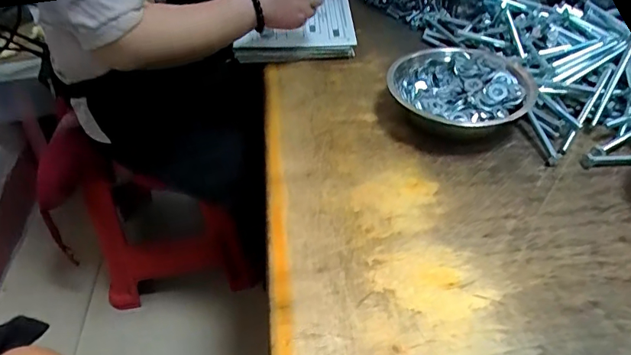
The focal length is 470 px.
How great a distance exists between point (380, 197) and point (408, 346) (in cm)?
18.1

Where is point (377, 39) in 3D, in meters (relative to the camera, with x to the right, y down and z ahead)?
(0.112, -0.248, 0.855)

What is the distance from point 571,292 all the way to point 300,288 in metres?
0.26

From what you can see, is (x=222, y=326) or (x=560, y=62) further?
(x=222, y=326)

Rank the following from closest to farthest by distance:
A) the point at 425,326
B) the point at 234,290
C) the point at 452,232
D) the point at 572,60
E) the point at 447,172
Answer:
the point at 425,326 → the point at 452,232 → the point at 447,172 → the point at 572,60 → the point at 234,290

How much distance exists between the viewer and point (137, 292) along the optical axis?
1250 mm

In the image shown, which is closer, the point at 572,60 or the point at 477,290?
the point at 477,290

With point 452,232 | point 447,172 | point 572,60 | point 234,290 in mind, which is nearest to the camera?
point 452,232

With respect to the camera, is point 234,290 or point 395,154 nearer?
point 395,154

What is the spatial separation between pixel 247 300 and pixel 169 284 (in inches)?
8.15

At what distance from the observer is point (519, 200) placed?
538 mm

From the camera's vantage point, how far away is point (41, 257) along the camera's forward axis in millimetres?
1264

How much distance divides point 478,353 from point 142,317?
3.622 feet

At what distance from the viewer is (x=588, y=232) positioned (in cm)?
50.1

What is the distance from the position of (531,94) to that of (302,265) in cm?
36.6

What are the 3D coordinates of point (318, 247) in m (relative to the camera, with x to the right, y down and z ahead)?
(0.003, 0.072, 0.487)

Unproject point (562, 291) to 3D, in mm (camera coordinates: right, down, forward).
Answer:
(235, 108, 451)

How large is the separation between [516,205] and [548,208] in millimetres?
35

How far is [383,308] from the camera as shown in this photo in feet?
1.44

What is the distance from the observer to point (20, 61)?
1.16 meters

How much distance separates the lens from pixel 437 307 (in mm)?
440

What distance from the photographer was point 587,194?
0.54 meters

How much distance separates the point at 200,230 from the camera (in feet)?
3.56
